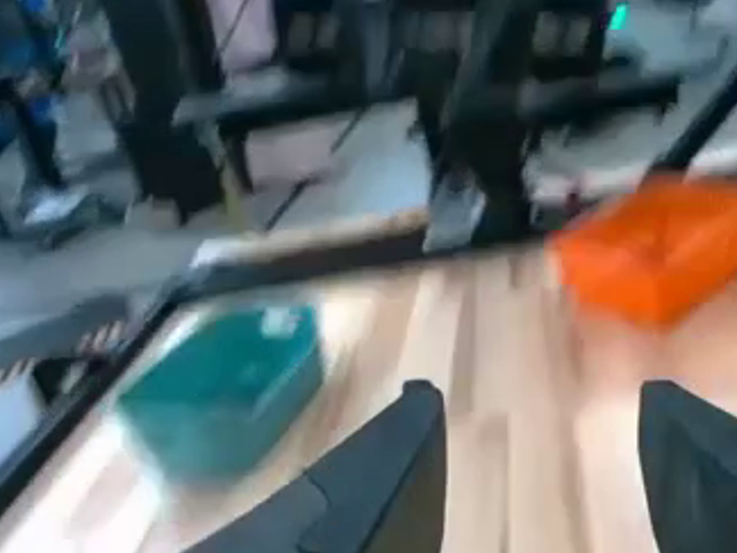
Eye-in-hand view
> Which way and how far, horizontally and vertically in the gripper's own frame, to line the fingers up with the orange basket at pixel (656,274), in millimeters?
The alignment correction needed for the orange basket at pixel (656,274) in the end effector's frame is 114mm to the right and 116mm down.
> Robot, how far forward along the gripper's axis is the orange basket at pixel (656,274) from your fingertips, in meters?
Approx. 0.393m.
